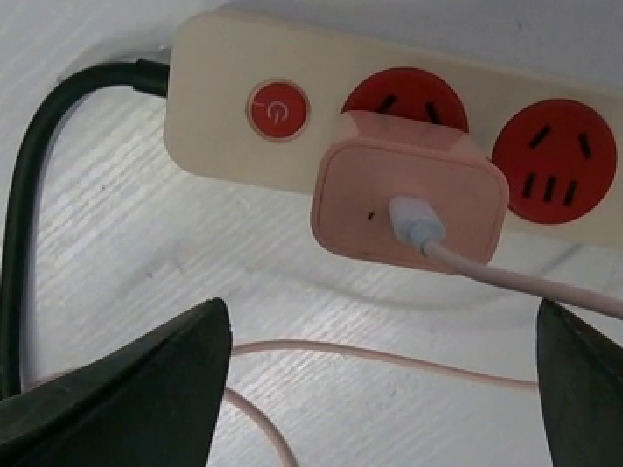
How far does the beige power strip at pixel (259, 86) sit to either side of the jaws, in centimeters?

Maybe 3.5 centimeters to the left.

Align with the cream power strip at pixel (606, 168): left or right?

For the cream power strip at pixel (606, 168), it's right.

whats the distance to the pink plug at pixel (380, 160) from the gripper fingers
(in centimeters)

approx 3.5 centimeters

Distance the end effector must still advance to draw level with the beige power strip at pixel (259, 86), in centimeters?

About 7.0 centimeters, forward only.

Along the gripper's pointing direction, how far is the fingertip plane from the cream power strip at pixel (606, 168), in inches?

Approximately 2.5 inches.

